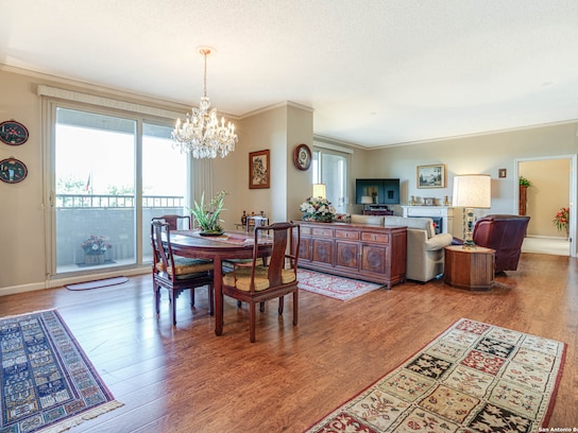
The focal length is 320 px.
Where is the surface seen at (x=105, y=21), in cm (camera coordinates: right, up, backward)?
(-167, 177, -289)

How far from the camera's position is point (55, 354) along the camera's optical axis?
7.66 ft

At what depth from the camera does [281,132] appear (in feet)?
17.4

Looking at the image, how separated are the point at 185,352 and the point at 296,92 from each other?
384 cm

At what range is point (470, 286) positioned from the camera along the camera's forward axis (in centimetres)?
408

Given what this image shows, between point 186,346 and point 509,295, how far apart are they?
3752 mm

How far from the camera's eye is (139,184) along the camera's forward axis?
16.1ft

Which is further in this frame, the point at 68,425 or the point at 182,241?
the point at 182,241

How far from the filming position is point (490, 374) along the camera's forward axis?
212cm

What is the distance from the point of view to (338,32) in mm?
3060

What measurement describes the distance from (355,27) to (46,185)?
414 centimetres

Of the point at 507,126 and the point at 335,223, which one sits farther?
the point at 507,126

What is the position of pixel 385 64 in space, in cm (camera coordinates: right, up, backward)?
(113, 179, -376)

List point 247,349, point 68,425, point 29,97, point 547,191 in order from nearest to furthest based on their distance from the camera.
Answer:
point 68,425 → point 247,349 → point 29,97 → point 547,191

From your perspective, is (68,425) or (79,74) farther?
(79,74)

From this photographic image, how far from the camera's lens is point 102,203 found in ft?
15.2

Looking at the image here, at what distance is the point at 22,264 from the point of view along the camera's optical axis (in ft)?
12.9

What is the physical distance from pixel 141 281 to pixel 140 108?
2584 millimetres

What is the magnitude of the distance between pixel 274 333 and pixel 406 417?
4.24ft

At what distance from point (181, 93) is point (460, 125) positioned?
5.69 m

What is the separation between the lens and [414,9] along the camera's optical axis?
106 inches

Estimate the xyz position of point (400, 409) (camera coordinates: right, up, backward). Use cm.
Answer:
(61, -106, -175)

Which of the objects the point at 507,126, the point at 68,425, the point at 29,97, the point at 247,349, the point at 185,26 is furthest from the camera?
the point at 507,126
